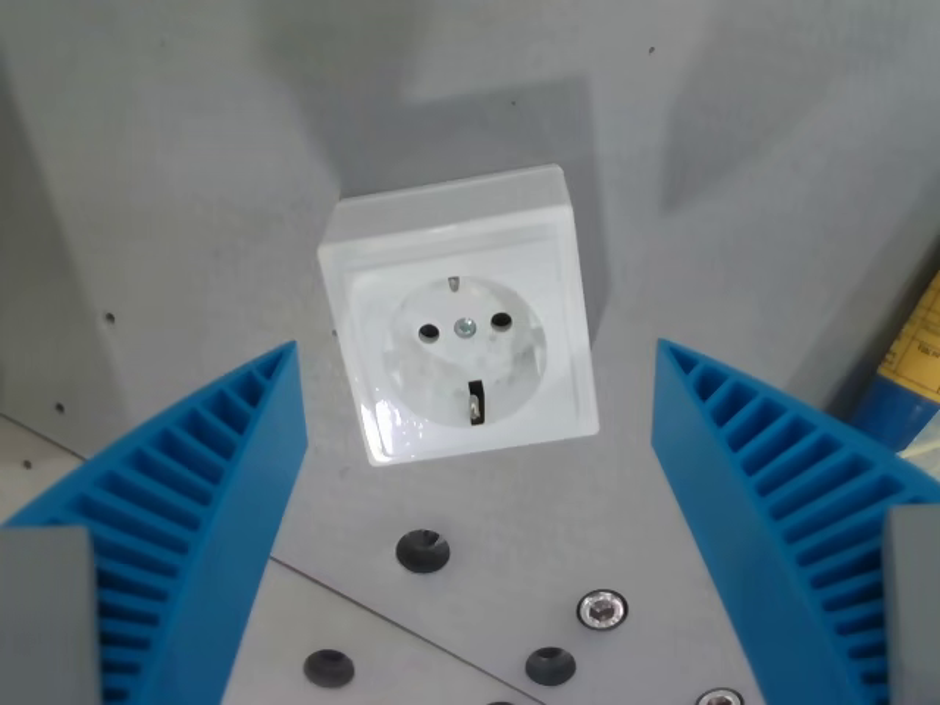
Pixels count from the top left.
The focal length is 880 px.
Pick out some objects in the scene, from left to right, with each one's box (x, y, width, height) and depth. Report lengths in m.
1. white power socket: [319, 166, 280, 300]; 0.228 m
2. metal screw: [454, 317, 23, 22]; 0.232 m
3. metal screw: [577, 590, 52, 40]; 0.308 m
4. blue and yellow bottle: [850, 273, 90, 179]; 0.250 m

